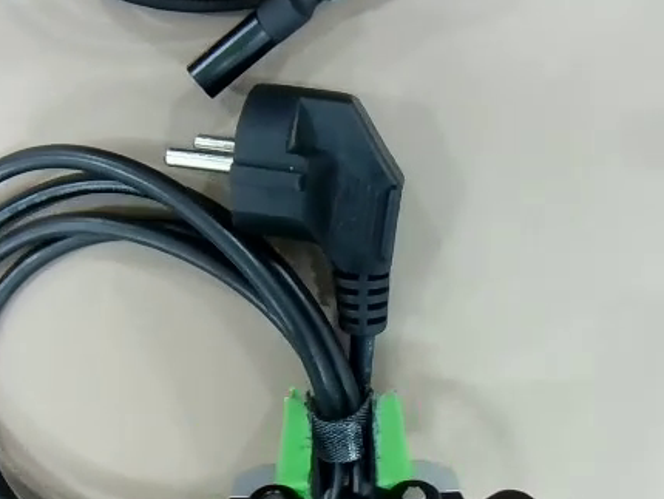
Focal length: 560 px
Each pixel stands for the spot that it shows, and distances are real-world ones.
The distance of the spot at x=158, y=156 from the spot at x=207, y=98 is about 0.8 inches.
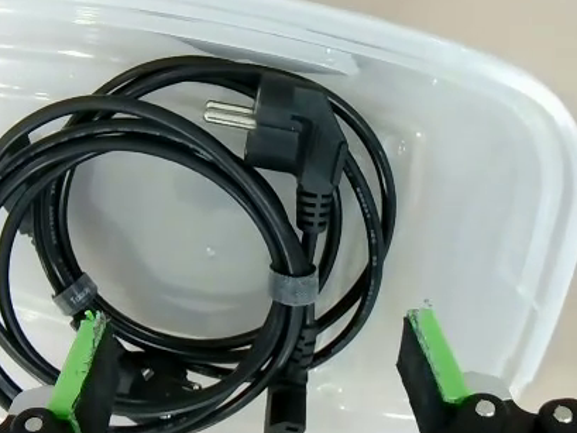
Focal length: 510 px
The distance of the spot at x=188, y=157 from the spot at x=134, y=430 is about 4.7 inches.
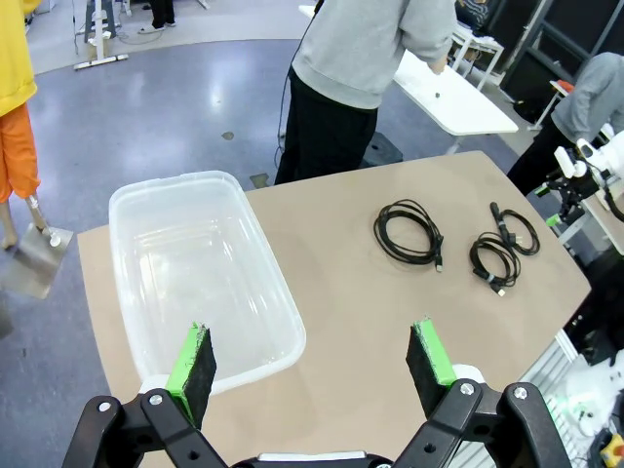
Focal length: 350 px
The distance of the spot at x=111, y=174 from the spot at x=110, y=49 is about 67.2 inches.
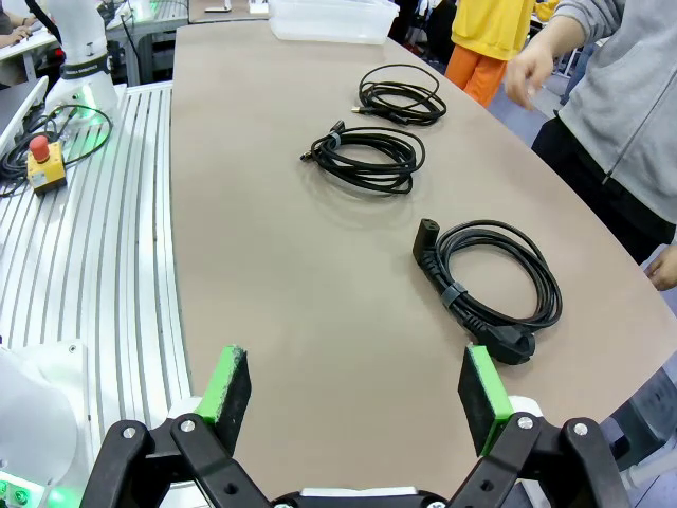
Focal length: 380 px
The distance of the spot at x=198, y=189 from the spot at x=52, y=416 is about 12.0 inches.
